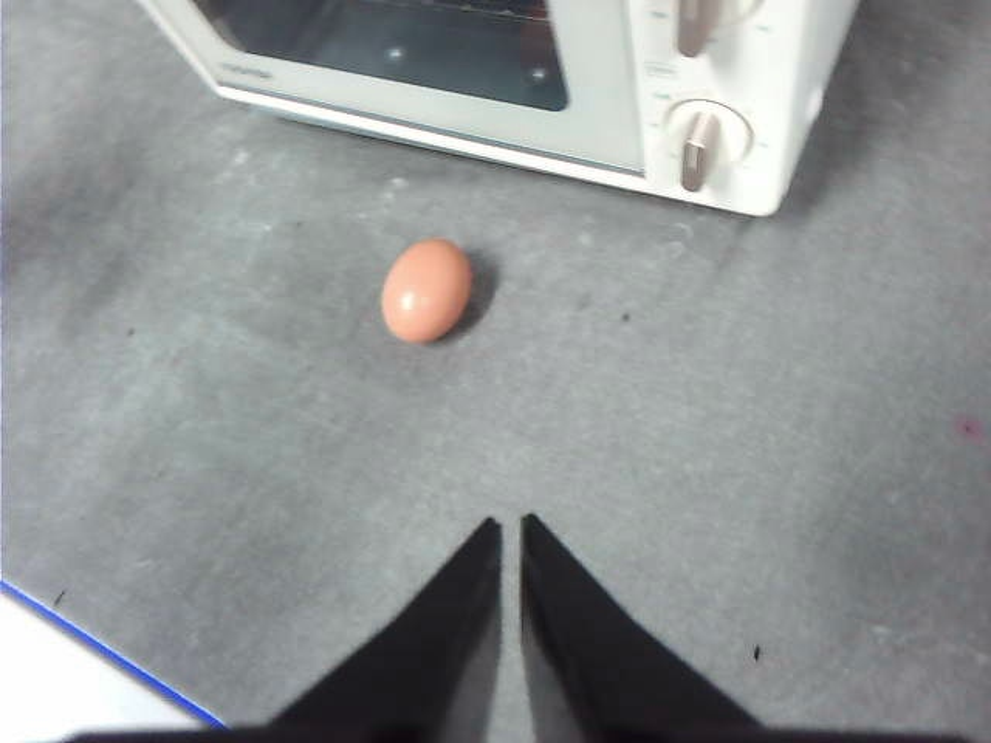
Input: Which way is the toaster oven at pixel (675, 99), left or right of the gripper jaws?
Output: right
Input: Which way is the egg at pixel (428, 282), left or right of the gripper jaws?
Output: left
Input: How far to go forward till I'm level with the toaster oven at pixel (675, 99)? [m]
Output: 0.205 metres
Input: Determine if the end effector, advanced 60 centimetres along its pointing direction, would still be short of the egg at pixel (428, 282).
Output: no
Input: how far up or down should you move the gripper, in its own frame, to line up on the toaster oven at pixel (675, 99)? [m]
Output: up: 0.071 metres
